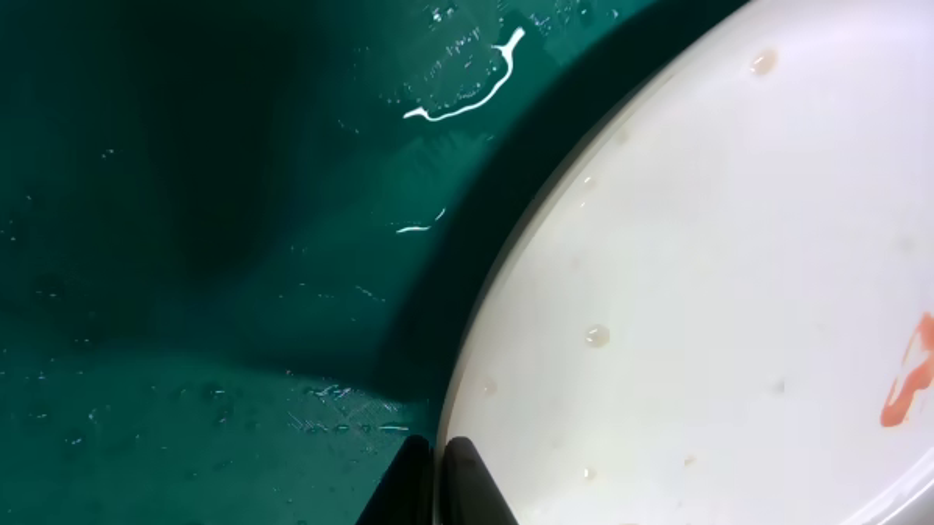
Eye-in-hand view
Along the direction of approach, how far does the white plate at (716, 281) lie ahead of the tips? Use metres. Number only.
0.026
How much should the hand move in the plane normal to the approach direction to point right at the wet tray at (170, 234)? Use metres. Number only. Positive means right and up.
-0.044, 0.042
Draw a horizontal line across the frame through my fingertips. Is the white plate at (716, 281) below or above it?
above
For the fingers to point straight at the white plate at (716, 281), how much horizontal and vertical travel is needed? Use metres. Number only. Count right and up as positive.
0.060, 0.025
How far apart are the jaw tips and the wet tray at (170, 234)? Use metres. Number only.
0.061
